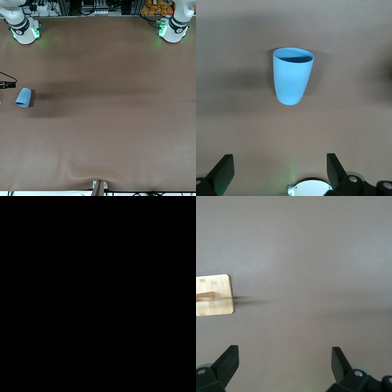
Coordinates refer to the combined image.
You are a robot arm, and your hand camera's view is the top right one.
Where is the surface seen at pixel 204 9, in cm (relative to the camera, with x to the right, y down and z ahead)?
(-17.2, -17.1, 29.9)

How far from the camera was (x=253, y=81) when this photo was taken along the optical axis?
37.9 centimetres

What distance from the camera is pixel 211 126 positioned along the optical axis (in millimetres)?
459

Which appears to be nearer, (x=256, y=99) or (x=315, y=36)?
(x=315, y=36)

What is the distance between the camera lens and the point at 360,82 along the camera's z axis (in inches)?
14.72

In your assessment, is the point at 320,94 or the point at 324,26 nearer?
the point at 324,26

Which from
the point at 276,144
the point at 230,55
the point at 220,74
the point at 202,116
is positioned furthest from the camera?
the point at 276,144

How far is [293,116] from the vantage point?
43.3 cm

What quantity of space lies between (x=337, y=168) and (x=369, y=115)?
34.8 cm

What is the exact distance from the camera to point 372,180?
0.582 meters

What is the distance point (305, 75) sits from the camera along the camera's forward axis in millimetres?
304

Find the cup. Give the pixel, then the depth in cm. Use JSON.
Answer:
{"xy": [292, 77], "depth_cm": 29.7}

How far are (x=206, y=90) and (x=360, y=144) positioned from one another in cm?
46.4

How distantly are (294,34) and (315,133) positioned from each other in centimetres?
28.0

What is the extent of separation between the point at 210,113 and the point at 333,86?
34.0 cm

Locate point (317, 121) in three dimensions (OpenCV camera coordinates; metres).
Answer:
(0.065, 0.066, 0.440)

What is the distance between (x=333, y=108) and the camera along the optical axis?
416mm

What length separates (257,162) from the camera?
54.2cm
